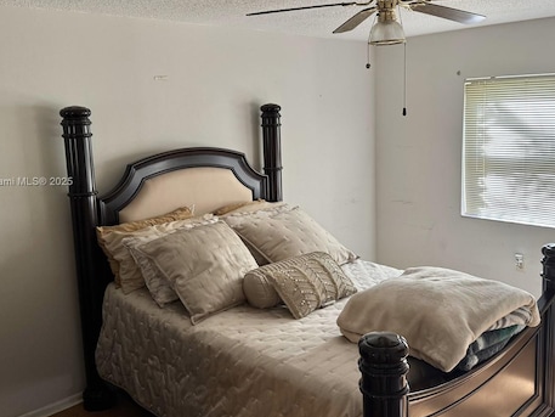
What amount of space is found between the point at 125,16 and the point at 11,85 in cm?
75

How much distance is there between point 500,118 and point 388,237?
59.0 inches

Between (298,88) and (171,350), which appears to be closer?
(171,350)

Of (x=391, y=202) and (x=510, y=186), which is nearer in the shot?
(x=510, y=186)

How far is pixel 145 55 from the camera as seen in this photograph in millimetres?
3170

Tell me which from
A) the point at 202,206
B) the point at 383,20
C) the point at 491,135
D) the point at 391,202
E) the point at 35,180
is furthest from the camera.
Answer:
the point at 391,202

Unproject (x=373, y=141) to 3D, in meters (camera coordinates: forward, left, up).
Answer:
(4.76, -0.88, 0.61)

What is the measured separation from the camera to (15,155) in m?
2.78

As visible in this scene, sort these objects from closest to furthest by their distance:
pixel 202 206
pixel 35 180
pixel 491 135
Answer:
pixel 35 180, pixel 202 206, pixel 491 135

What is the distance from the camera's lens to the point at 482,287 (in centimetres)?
217

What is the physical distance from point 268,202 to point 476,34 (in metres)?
2.07

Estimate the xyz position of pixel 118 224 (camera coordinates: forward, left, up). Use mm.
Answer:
(3113, 915, -88)

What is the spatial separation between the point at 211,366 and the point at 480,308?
115cm

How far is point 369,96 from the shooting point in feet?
15.3

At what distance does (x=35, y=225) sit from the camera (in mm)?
2897

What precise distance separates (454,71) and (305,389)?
3.11m

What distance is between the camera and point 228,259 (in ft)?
9.08

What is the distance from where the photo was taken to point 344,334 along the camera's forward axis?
7.34 feet

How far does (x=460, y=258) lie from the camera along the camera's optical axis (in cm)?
438

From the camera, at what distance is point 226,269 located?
2.72 m

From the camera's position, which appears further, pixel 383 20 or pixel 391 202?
pixel 391 202

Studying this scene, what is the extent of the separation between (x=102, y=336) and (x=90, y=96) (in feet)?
4.35

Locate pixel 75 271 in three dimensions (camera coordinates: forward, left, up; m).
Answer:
(3.06, 1.13, -0.35)
